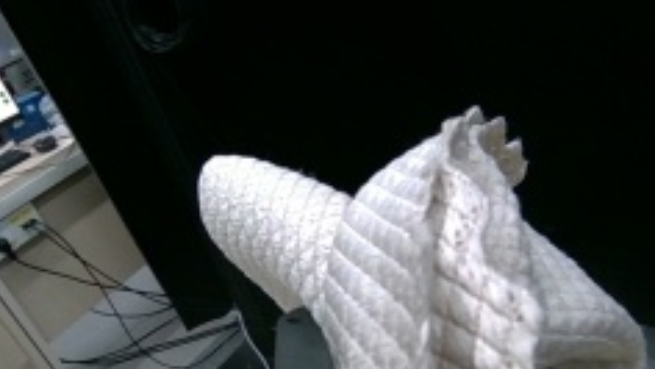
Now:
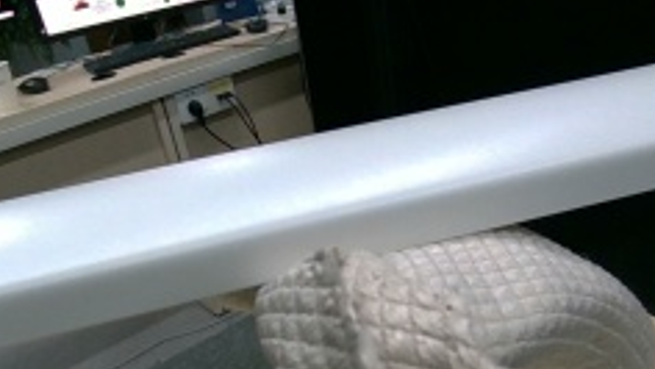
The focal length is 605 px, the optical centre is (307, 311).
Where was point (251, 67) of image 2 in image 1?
[47, 190]
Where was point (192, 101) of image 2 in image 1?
out of view
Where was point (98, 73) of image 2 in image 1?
out of view
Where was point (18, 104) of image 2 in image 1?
out of view
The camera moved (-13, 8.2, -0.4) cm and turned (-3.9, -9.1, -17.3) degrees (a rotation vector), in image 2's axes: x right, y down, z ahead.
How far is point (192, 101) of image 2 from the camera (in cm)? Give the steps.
In image 1: out of view, so can't triangulate
Estimated depth ≈ 158.6 cm
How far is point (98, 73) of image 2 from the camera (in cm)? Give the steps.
In image 1: out of view, so can't triangulate
Estimated depth ≈ 158.3 cm
